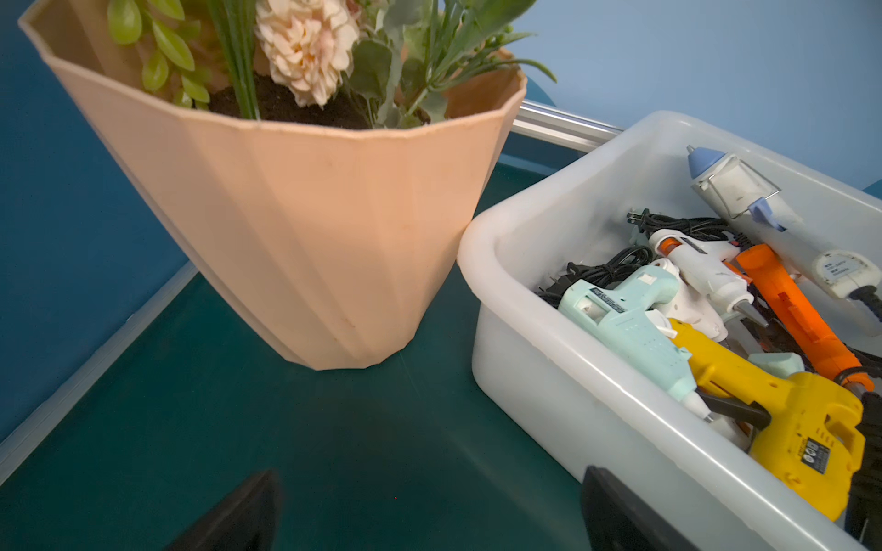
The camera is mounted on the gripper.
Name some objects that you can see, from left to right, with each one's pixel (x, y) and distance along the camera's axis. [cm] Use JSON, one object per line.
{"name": "peach flower pot", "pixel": [334, 246], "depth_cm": 12.1}
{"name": "white plastic bin", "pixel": [584, 405], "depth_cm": 15.8}
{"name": "mint green glue gun", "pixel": [622, 318], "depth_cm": 20.6}
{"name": "black power cord", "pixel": [624, 264], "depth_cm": 29.9}
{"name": "white glue gun", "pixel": [689, 306], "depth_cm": 26.7}
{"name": "white glue gun", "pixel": [700, 265], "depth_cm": 25.8}
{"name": "black power cord", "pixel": [702, 228], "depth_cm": 32.5}

